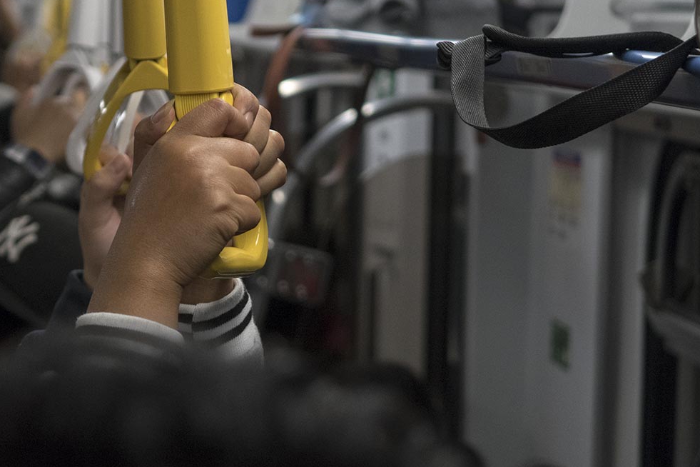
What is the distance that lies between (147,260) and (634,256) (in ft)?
6.09

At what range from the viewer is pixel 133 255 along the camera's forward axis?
1.84 ft

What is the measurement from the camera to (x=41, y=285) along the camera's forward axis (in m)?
1.34

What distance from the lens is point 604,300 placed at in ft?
7.58

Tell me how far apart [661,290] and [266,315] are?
1.68 m

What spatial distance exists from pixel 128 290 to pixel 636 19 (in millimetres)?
1154

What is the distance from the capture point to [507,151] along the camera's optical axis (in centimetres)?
276

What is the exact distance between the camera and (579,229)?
2371mm

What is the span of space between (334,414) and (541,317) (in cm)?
230

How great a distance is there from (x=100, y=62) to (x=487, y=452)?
2011 millimetres

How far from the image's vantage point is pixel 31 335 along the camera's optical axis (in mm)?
715

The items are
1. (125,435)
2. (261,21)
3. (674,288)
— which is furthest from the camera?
(261,21)

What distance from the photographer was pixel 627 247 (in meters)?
2.27

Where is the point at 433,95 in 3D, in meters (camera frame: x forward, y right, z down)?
(2.47, 0.21, -0.34)

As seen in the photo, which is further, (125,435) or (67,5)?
(67,5)

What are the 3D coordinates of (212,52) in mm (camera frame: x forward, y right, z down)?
(594, -83, -109)

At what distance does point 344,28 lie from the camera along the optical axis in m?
1.94

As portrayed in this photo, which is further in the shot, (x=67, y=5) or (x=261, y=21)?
(x=261, y=21)

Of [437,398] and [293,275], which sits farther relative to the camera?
[437,398]

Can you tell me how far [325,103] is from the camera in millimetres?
4351

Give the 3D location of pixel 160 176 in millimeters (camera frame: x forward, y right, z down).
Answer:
(563, -108, -33)

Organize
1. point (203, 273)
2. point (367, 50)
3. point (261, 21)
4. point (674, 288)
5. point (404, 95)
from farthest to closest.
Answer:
1. point (261, 21)
2. point (404, 95)
3. point (674, 288)
4. point (367, 50)
5. point (203, 273)

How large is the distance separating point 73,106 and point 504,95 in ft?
4.48
